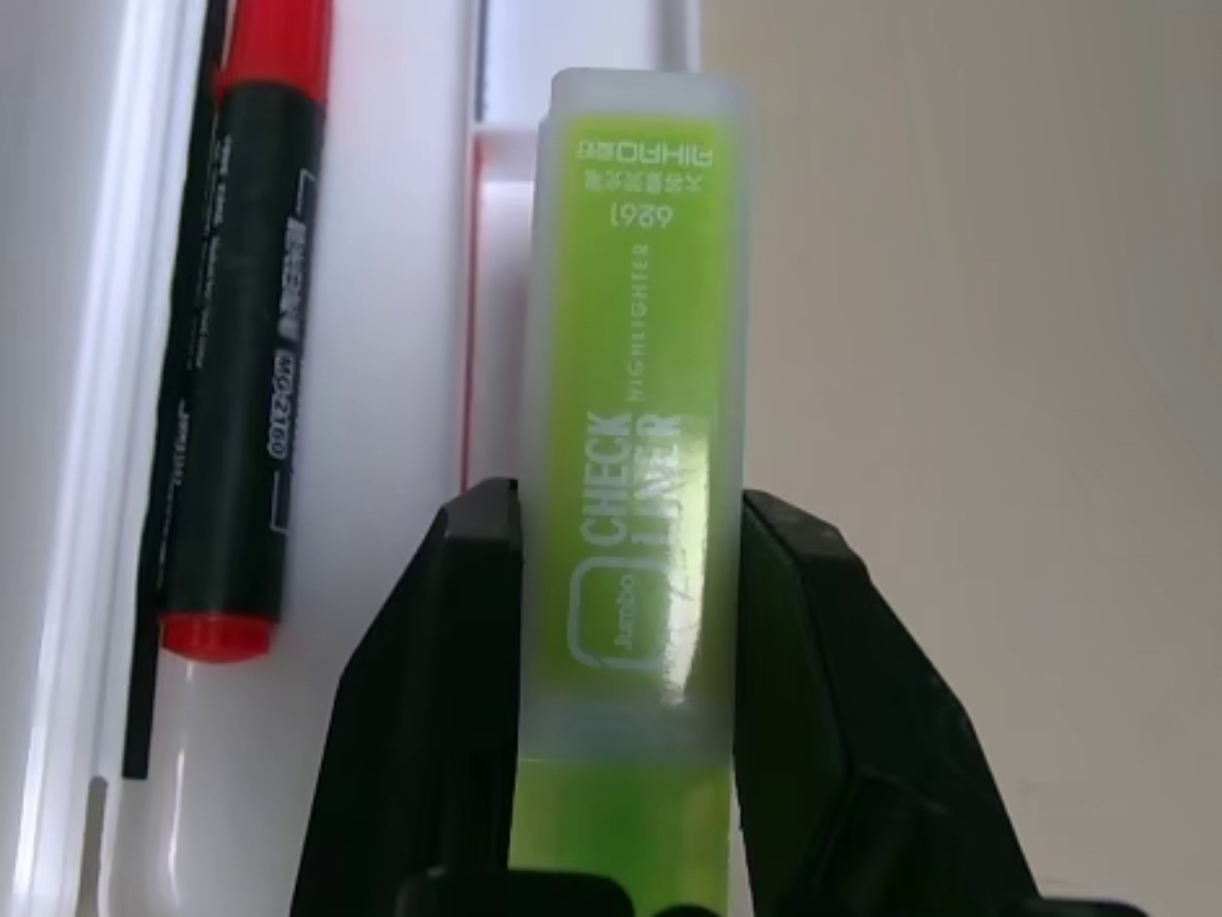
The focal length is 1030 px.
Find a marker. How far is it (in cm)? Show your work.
Location: (234, 423)
Edges: (198, 296), (304, 305)
Apparent size = √((304 − 198)² + (305 − 296)²) = 106 px
Real size ≈ 1.6 cm
Depth = focal length × real size ÷ apparent size = 1030 × 1.6 ÷ 106 = 15.5 cm
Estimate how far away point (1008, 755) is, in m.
0.155
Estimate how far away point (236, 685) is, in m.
0.160
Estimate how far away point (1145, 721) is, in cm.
15.5
